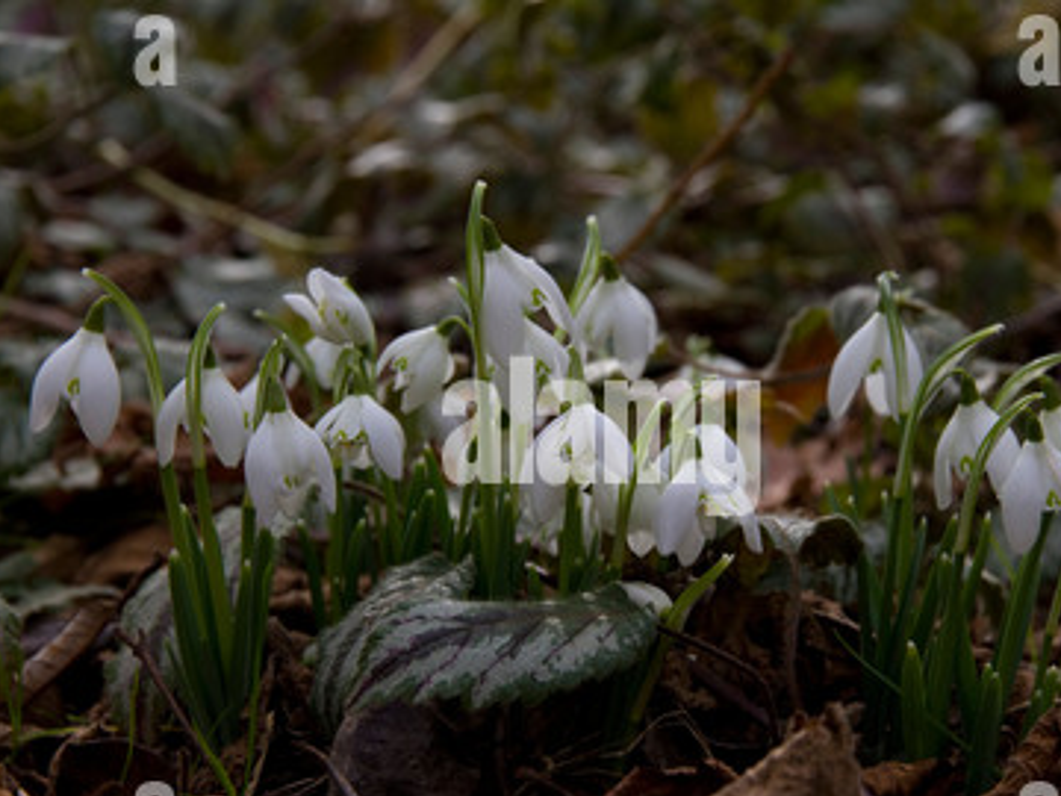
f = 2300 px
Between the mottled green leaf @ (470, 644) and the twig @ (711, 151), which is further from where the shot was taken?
the twig
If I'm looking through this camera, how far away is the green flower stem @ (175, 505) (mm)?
526 millimeters
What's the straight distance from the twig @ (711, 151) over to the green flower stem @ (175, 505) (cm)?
37.6 centimeters
